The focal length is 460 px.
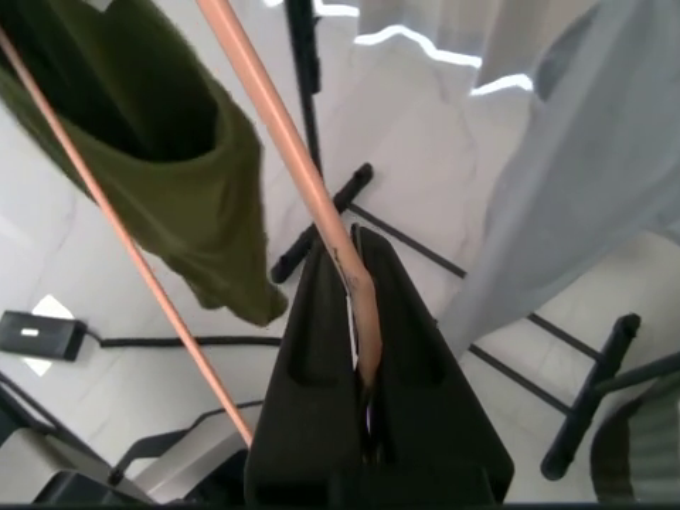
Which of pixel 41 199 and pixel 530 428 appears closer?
pixel 530 428

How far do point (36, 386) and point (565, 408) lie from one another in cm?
120.8

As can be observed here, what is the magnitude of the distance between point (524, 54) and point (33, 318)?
1456mm

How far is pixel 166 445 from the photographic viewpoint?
0.772m

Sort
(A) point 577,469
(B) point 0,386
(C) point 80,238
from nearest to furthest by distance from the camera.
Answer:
(B) point 0,386 → (A) point 577,469 → (C) point 80,238

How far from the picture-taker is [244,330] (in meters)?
1.104

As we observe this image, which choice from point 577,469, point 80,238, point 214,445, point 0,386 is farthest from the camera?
point 80,238

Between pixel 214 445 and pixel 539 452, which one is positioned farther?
pixel 539 452

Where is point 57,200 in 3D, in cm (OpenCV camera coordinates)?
(-80.6, -15.6, 124.7)

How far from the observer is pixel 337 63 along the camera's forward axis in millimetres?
1451

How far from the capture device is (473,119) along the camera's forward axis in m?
1.341

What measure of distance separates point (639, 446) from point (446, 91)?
102.2cm

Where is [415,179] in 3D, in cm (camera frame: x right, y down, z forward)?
(20.6, -20.8, 126.9)

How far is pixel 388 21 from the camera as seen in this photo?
1446 millimetres

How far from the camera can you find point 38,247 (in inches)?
46.86

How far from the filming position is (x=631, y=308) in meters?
1.095

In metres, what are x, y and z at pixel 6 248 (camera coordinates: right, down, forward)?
(-0.918, -0.018, 1.190)

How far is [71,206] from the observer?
1240mm

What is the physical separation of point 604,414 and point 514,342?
218mm

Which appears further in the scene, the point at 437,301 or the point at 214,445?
the point at 437,301

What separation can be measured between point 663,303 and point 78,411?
4.522 feet

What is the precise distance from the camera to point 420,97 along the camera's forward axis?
54.40 inches

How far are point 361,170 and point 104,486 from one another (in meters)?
1.021
